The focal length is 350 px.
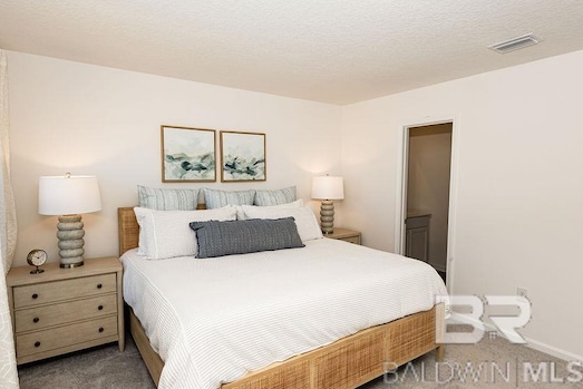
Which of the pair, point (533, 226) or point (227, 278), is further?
point (533, 226)

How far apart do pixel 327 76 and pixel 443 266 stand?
323 centimetres

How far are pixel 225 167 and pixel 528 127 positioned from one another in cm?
277

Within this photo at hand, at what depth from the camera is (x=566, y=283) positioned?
2.59 metres

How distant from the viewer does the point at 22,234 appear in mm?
2839

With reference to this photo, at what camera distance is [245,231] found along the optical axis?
2.87 metres

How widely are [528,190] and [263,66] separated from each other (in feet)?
7.87

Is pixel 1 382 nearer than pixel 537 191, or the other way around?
pixel 1 382

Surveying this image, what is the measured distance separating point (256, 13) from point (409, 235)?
3321mm

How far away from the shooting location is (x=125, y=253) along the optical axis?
303cm

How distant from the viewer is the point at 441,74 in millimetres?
3140

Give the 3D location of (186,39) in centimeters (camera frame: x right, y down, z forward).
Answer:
(-71, -105, 244)

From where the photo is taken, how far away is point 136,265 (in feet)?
8.46

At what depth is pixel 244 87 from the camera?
3.73 meters

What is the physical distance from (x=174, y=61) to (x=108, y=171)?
1.12 metres

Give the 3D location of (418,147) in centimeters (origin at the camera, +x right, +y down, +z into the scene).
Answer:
(187, -68, 513)

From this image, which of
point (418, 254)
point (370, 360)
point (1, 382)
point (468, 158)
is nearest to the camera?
point (1, 382)

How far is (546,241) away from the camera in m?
2.70

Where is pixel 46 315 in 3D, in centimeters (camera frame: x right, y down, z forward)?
(-172, 85, 249)

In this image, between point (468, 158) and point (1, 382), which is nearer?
point (1, 382)

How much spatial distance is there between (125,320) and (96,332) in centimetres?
33

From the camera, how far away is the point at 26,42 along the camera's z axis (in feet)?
8.46

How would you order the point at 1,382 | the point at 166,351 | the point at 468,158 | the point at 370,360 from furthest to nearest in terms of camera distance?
the point at 468,158
the point at 370,360
the point at 166,351
the point at 1,382
